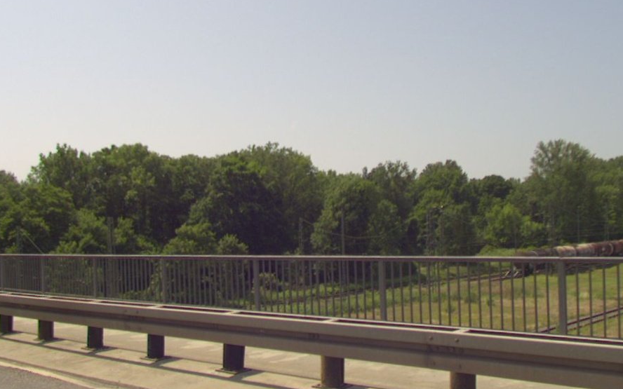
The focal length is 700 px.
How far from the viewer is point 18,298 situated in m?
5.87

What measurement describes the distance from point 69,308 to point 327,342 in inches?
2064

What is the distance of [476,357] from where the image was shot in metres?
53.4

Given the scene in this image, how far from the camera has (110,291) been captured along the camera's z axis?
13.5 m

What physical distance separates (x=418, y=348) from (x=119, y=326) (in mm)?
49492

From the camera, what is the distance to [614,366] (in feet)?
156

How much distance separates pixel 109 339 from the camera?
9.83 meters

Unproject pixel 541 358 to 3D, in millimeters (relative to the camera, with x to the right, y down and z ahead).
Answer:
(15905, 11126, 49251)

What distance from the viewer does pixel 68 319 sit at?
854cm

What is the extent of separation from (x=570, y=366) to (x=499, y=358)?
605 centimetres

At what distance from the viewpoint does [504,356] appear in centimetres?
5222

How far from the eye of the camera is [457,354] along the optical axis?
54.0m

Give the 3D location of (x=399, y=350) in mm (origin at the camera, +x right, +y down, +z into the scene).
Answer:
(6756, 11837, 54735)

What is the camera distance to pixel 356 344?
5795 cm

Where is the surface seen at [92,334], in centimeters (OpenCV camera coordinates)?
(-286, 177, 887)

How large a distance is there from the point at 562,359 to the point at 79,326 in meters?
46.3
